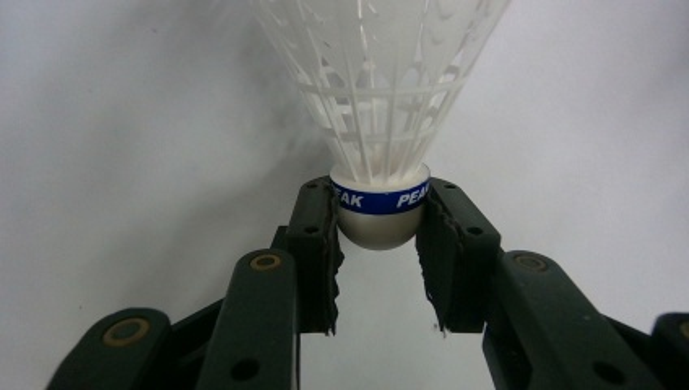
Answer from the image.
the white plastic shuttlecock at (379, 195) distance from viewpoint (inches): 3
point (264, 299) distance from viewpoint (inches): 2
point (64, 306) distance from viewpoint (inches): 4
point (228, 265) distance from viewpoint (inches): 5
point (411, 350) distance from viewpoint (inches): 6
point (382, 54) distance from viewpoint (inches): 2
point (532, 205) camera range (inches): 5
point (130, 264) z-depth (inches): 4
